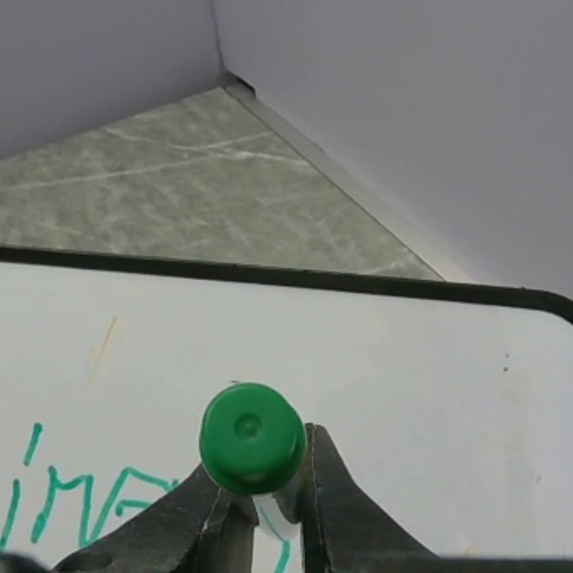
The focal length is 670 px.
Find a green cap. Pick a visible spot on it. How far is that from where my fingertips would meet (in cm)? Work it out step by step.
Where the fingertips would meet: at (279, 443), depth: about 14.9 cm
Green cap: at (250, 430), depth: about 9.7 cm
Ahead = object depth - fingertip depth = 9.7 - 14.9 = -5.2 cm
Right of the fingertips: about -0.2 cm
Down from the fingertips: about -0.8 cm
Total distance = sqrt(ahead^2 + right^2 + down^2) = sqrt((-5.2)^2 + (-0.2)^2 + (-0.8)^2) = 5.3 cm
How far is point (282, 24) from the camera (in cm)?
60.1
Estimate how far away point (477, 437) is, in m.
0.20
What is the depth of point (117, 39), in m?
0.67
